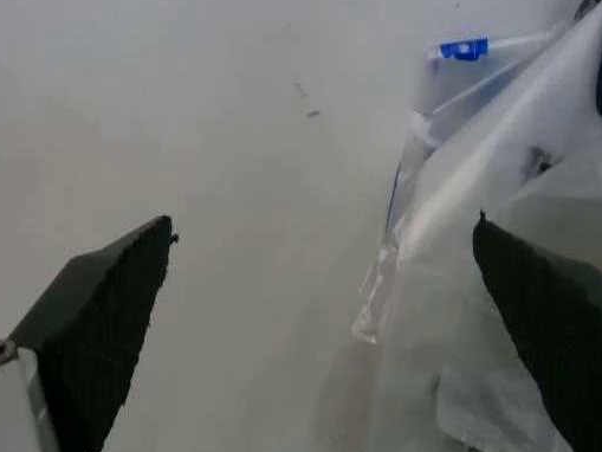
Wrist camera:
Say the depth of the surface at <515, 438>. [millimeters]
380mm
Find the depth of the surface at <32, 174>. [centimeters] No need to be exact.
36cm
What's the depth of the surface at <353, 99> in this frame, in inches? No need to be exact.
14in
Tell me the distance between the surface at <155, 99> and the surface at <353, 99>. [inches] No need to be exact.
7in
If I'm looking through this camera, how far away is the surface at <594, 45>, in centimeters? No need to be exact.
33cm
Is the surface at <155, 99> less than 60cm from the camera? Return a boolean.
true
